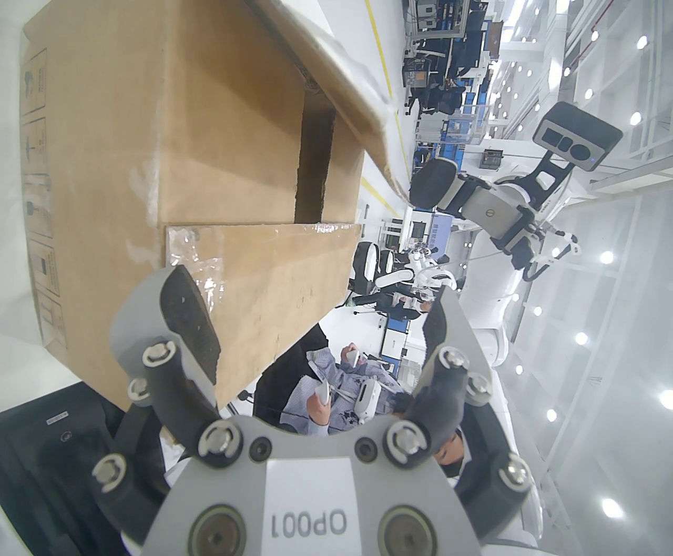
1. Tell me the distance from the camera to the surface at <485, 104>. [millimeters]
5787
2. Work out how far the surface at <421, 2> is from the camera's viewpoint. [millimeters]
3359
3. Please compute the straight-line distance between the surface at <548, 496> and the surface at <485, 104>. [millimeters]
8993
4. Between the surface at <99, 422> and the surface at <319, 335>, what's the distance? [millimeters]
764
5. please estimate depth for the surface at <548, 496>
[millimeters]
4850
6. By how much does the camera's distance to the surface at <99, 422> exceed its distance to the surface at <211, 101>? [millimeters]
430
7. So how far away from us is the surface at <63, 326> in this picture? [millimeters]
153
